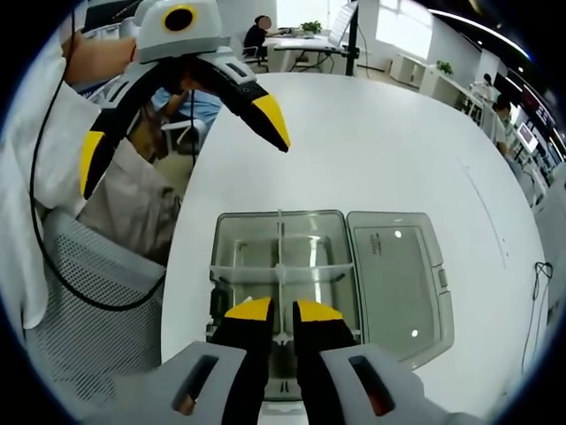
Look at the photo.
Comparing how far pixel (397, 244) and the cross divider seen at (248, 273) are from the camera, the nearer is the cross divider seen at (248, 273).
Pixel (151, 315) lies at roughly 15.5 centimetres from the camera.
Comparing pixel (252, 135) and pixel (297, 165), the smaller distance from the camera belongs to pixel (297, 165).
